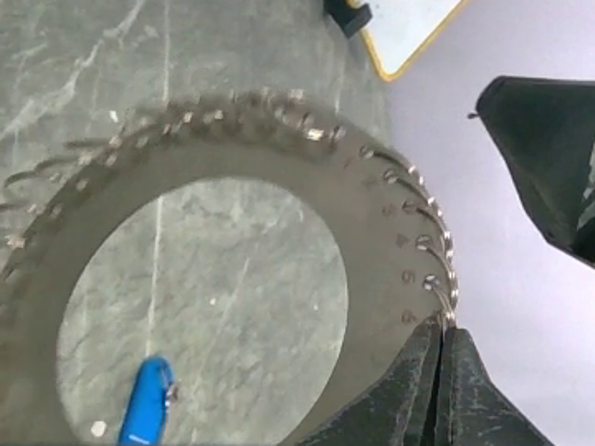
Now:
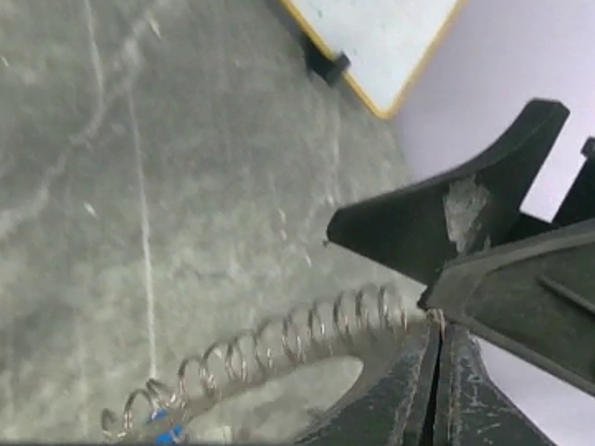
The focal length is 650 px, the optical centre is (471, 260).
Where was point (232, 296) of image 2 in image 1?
[231, 241]
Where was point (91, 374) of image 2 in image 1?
[92, 305]
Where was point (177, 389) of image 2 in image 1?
[171, 334]
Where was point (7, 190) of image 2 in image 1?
[34, 75]
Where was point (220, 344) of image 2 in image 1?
[216, 292]
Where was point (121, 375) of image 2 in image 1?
[120, 311]
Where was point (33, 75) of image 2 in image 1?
out of view
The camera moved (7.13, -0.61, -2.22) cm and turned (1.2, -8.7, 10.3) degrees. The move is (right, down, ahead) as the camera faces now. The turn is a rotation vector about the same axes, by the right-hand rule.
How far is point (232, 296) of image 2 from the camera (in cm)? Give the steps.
Match in image 1: (231, 241)
Lens distortion: small
Without the rotation = (231, 241) rotated by (-1.2, 8.7, -10.3) degrees = (339, 288)
Parallax in x = 339 - 232 = 107 px
Pixels from centre = 339 - 471 = -132 px
Depth = (focal length * move right - pixels from centre * move ahead) / parallax = (650 * 7.13 - (-132) * (-2.22)) / 107 = (4634.5 - 293.04) / 107 = 4341.46 / 107 = 40.6 cm
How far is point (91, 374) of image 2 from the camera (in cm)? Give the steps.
Match in image 1: (92, 305)
Lens distortion: small
Without the rotation = (92, 305) rotated by (-1.2, 8.7, -10.3) degrees = (227, 369)
Parallax in x = 227 - 91 = 136 px
Pixels from centre = 227 - 471 = -244 px
Depth = (focal length * move right - pixels from centre * move ahead) / parallax = (650 * 7.13 - (-244) * (-2.22)) / 136 = (4634.5 - 541.68) / 136 = 4092.82 / 136 = 30.1 cm
